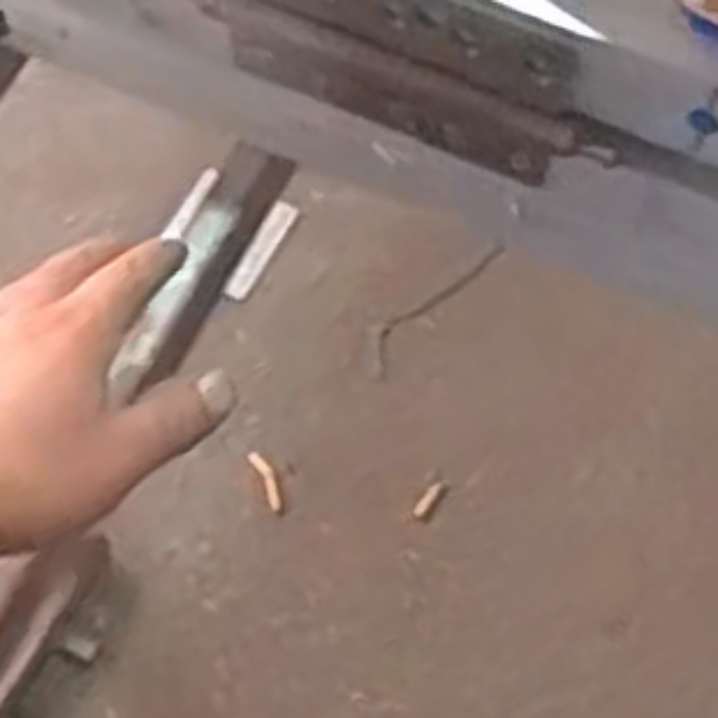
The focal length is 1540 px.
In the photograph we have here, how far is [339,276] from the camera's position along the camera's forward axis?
1.596m

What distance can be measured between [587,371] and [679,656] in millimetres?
296

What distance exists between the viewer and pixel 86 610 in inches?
57.61

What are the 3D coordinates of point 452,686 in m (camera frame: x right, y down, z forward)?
(0.087, 0.302, 1.427)

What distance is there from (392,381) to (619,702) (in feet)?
1.288

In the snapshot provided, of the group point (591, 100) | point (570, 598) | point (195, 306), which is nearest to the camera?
point (591, 100)

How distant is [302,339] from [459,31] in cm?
99.4

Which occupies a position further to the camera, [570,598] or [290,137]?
[570,598]

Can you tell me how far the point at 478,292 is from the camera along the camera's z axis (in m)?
1.584

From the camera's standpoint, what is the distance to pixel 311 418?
1.561 m

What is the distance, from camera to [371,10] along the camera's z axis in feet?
2.010

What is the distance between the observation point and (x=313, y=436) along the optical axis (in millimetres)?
1552

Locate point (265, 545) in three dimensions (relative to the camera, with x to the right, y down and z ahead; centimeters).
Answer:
(-9.0, 18.0, 150.1)

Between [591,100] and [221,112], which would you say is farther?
[221,112]

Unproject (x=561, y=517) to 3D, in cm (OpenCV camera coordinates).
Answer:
(19.6, 15.3, 148.4)

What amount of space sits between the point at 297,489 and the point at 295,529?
0.040 meters

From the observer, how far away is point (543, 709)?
4.636ft

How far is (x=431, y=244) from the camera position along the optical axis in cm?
159.5

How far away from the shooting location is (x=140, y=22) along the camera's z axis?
710 millimetres

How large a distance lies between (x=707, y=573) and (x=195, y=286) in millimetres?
870

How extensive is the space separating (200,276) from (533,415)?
0.878 m

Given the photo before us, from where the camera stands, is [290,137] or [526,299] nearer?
[290,137]

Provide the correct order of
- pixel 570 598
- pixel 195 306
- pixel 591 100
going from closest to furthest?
1. pixel 591 100
2. pixel 195 306
3. pixel 570 598
